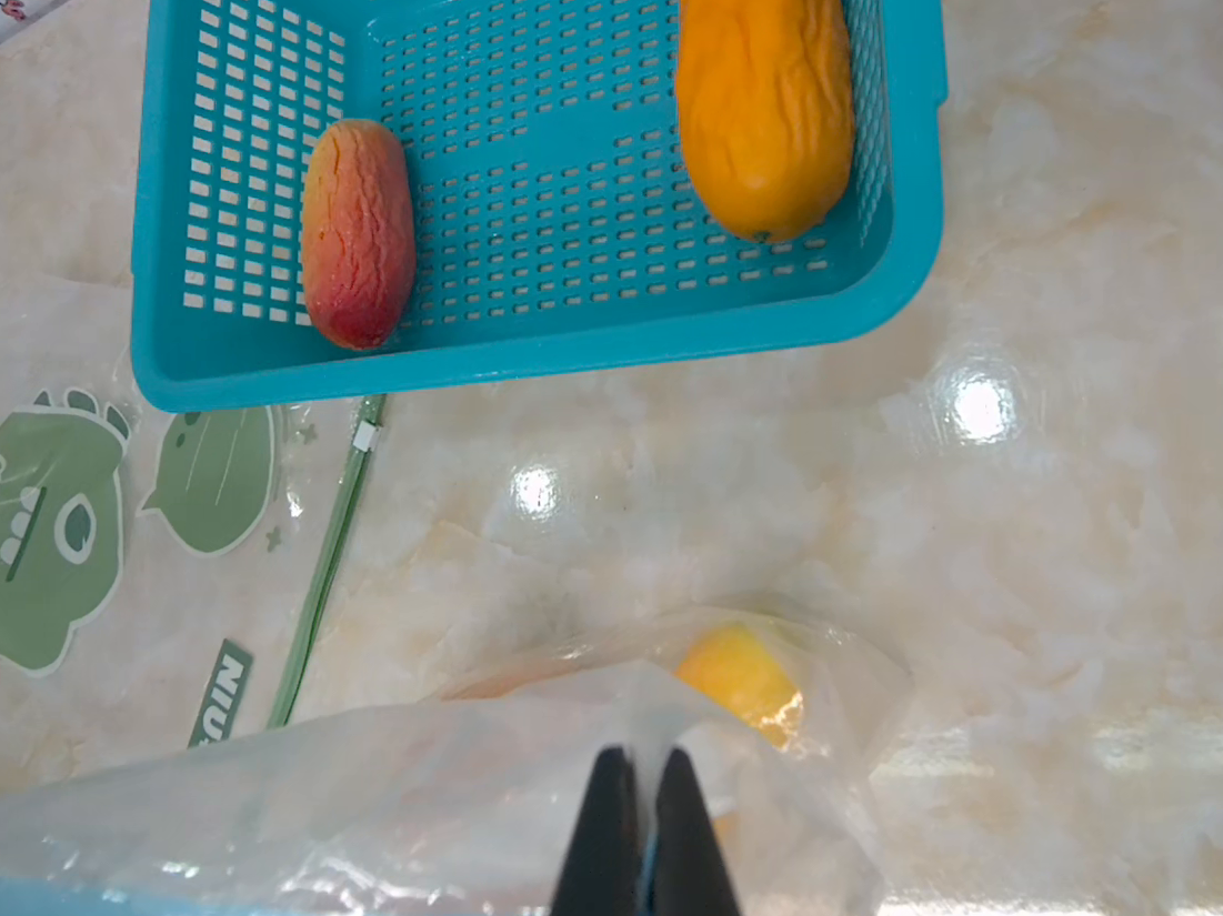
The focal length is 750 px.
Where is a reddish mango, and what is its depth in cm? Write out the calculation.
Position in the image: (353, 227)
Opposite edges: (301, 235), (413, 235)
Size in pixels = 413 − 301 = 112 px
True size ≈ 5.3 cm
Depth = focal length × true size ÷ size in pixels = 750 × 5.3 ÷ 112 = 35.5 cm
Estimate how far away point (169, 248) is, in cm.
35.4
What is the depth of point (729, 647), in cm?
29.8
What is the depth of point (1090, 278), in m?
0.286
